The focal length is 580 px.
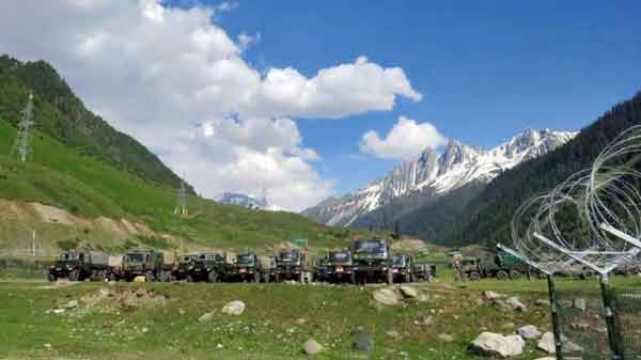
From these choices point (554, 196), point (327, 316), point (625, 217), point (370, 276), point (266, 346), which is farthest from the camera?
point (370, 276)

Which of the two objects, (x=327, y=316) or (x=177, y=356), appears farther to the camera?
(x=327, y=316)

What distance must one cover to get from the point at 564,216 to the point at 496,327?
23.8 feet

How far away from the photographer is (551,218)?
13422mm

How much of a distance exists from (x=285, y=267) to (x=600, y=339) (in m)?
35.7

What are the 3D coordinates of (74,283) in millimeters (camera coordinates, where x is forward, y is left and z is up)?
(39000, 16485, -6937)

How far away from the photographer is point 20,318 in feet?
93.0

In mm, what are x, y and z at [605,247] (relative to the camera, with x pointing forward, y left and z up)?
(13484, -6590, -1558)

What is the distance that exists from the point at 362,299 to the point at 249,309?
5.82 meters

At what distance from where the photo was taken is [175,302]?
1256 inches

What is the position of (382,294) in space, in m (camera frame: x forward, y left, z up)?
(30.05, -3.22, -5.90)

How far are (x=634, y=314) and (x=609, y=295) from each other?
6.41ft

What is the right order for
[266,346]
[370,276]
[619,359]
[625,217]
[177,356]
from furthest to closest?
1. [370,276]
2. [266,346]
3. [177,356]
4. [625,217]
5. [619,359]

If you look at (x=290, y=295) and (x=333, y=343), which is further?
(x=290, y=295)

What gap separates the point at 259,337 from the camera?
25.1m

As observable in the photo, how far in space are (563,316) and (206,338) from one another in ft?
48.4

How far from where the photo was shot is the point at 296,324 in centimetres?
2702

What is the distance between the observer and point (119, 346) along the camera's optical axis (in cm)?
2128

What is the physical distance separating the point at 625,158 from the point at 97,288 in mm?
31258

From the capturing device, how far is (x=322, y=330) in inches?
1022

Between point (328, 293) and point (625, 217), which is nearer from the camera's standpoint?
point (625, 217)

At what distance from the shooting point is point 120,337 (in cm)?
2478

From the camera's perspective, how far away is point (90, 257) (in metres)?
51.1
